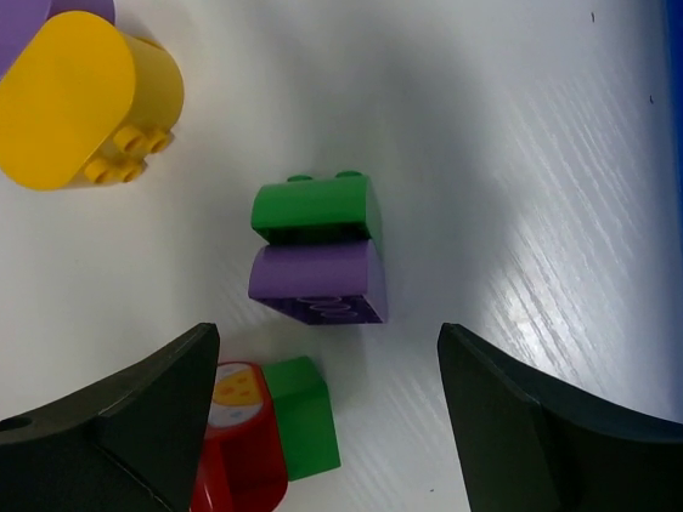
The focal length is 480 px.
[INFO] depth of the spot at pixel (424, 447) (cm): 18.6
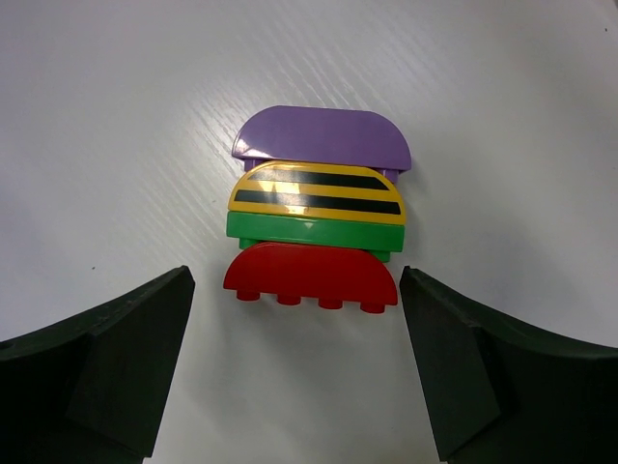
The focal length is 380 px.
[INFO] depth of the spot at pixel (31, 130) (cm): 17.2
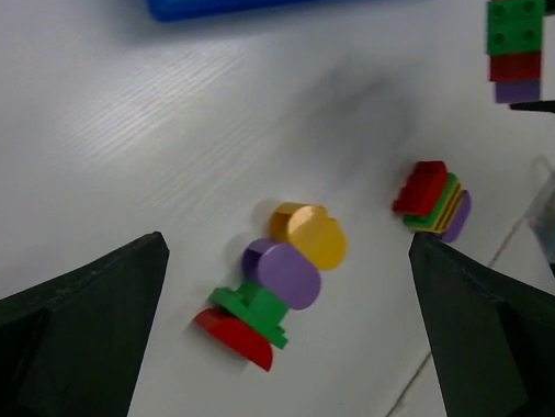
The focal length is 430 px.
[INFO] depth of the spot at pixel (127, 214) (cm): 30.6
